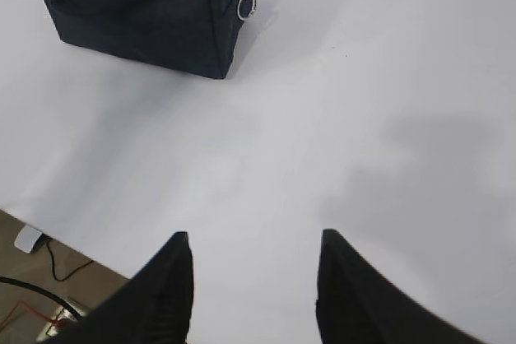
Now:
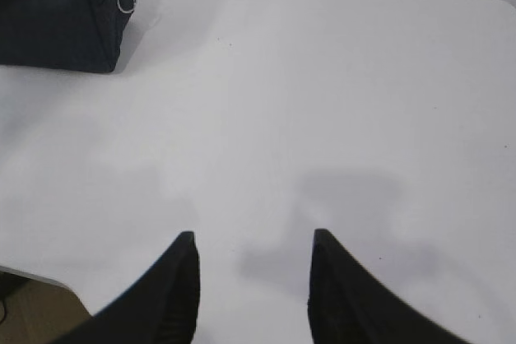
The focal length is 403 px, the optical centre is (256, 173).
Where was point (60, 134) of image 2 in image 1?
[169, 142]
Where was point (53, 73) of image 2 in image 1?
[168, 74]
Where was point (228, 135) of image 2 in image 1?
[329, 164]
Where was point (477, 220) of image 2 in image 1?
out of view
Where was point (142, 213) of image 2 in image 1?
[235, 238]
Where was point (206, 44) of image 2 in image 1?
[319, 53]
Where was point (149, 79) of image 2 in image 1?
[257, 89]
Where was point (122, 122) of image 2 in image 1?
[226, 135]
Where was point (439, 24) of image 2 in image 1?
out of view
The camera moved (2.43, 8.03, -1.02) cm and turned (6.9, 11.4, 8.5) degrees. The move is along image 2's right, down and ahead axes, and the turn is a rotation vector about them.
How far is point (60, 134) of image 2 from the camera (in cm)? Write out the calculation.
In image 1: (169, 142)
Lens distortion: small
Corrected for the turn = (169, 142) rotated by (-6.9, -11.4, -8.5) degrees = (80, 210)
Disparity in y = 210 − 134 = 76 px
Pixels from centre = 210 − 173 = 37 px
Depth = (focal length × move down − pixels from centre × move ahead) ÷ disparity = (403 × 8.03 − 37 × (-1.02)) ÷ 76 = (3236.09 − (-37.74)) ÷ 76 = 3273.83 ÷ 76 = 43.1 cm
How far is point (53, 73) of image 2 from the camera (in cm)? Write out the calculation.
In image 1: (168, 74)
Lens distortion: small
Corrected for the turn = (168, 74) rotated by (-6.9, -11.4, -8.5) degrees = (71, 140)
Disparity in y = 140 − 73 = 67 px
Pixels from centre = 140 − 173 = -33 px
Depth = (focal length × move down − pixels from centre × move ahead) ÷ disparity = (403 × 8.03 − (-33) × (-1.02)) ÷ 67 = (3236.09 − 33.66) ÷ 67 = 3202.43 ÷ 67 = 47.8 cm
